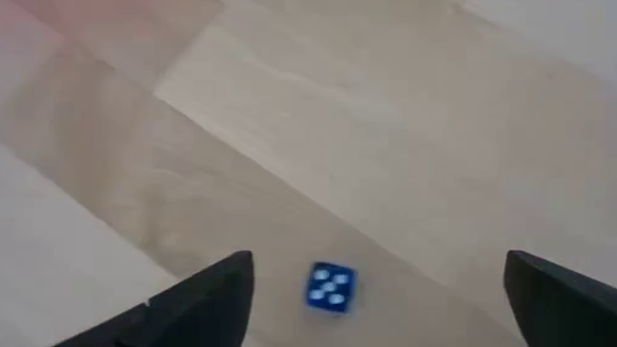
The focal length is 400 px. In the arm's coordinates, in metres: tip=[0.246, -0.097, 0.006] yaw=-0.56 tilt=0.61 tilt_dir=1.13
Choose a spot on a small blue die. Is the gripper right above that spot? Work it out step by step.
Small blue die: at (331, 287)
Spot straight below the gripper: (384, 276)
Offset right in the image ≈ -0.017 m
Offset up in the image ≈ -0.005 m
Image right, in the arm's axes = (cos(yaw), sin(yaw)) = (cos(-0.56), sin(-0.56)) = (0.847, -0.531)
Image up, in the arm's axes = (-sin(yaw), cos(yaw)) = (0.531, 0.847)
Move = offset right * image right + offset up * image up = -0.017 * (0.847, -0.531) + (-0.005) * (0.531, 0.847) = (-0.017, 0.005) m
Goal = tip + move = (0.246, -0.097) + (-0.017, 0.005) = (0.229, -0.092) m
Length of the move = sqrt((-0.017)^2 + 0.005^2) = 0.018 m
Lined up (within 0.02 m)? 0.018 < 0.02, so yes
